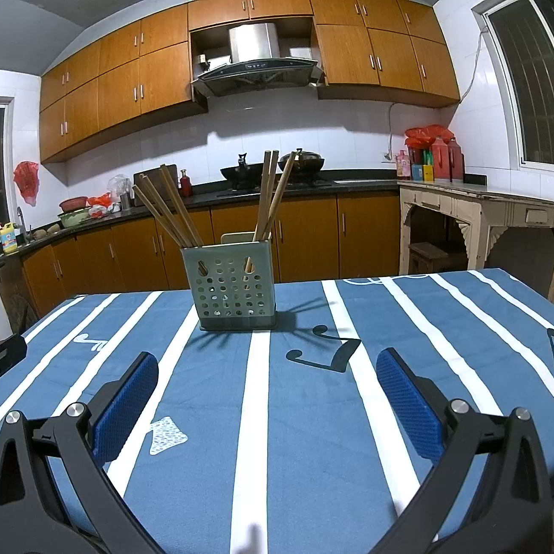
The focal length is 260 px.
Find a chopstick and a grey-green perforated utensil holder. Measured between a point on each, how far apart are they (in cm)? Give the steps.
Chopstick: pixel (196, 239), depth ≈ 37.5 cm
Grey-green perforated utensil holder: pixel (231, 298), depth ≈ 40.7 cm
Offset in the image plane ≈ 10.2 cm
Depth offset = 40.7 - 37.5 = 3.2 cm
Total distance = √(offset in the image plane² + depth offset²) = √(10.2² + 3.2²) = 10.7 cm
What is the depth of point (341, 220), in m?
1.54
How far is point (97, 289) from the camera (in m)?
1.81
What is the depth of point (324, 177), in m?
1.98
